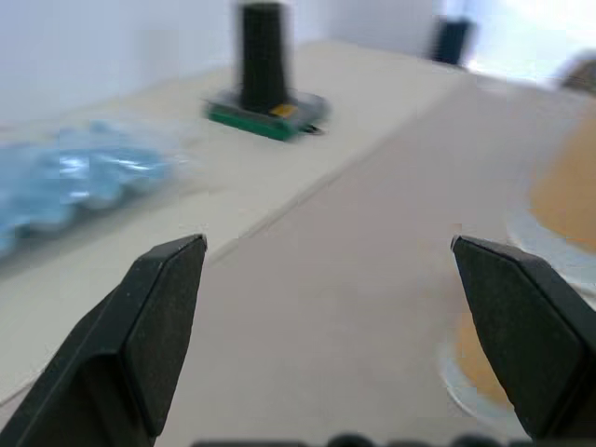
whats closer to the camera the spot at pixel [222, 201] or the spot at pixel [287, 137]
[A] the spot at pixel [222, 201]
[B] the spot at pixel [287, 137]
[A] the spot at pixel [222, 201]
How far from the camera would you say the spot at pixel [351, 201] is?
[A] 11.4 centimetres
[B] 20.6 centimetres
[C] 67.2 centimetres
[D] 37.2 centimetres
[D] 37.2 centimetres
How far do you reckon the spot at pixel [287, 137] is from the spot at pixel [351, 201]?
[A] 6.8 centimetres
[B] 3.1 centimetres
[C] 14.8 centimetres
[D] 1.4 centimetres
[C] 14.8 centimetres
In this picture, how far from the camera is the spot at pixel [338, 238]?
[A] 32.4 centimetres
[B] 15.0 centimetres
[A] 32.4 centimetres
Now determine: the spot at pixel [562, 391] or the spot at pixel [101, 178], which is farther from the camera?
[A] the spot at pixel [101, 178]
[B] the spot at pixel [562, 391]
[A] the spot at pixel [101, 178]
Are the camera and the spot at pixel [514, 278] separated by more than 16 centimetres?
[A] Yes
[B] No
[B] No
